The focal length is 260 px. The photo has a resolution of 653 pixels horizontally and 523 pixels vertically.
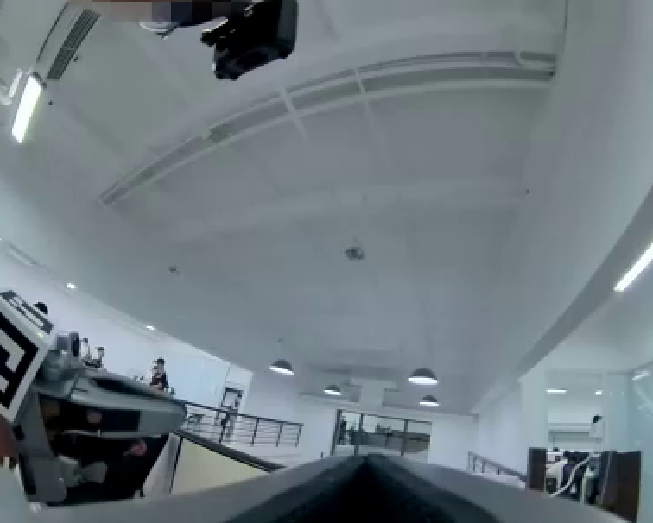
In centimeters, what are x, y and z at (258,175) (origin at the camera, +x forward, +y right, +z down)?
(298.4, -76.7, -97.7)

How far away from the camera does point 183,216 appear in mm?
3741

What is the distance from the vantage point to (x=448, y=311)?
4.017 m

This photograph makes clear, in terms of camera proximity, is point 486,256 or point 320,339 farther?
point 320,339

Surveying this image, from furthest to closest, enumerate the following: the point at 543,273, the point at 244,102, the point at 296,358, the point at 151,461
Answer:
the point at 296,358 → the point at 244,102 → the point at 543,273 → the point at 151,461

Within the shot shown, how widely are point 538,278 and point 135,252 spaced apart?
5.231 meters

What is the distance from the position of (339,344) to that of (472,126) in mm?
4995

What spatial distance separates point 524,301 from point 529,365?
754 millimetres

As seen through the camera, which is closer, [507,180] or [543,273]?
[543,273]

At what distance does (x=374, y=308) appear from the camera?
4515 mm

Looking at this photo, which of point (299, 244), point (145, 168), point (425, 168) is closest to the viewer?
point (425, 168)

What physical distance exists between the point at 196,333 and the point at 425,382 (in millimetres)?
4415

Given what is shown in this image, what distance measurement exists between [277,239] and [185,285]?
2048 millimetres

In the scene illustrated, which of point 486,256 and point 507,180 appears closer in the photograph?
point 507,180

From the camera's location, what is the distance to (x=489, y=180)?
2279mm

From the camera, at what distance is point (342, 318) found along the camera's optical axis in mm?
5007

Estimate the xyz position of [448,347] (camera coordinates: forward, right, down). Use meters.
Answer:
(4.709, 2.472, 1.700)

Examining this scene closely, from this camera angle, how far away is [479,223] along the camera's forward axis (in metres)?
2.650

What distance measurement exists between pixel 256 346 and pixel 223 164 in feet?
14.034

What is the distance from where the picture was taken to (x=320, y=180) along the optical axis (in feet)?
9.455

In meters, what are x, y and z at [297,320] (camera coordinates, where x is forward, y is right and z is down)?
(5.441, -0.621, 1.220)

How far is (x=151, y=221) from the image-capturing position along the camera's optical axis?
3.916 m

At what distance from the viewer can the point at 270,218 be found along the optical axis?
348.4 centimetres
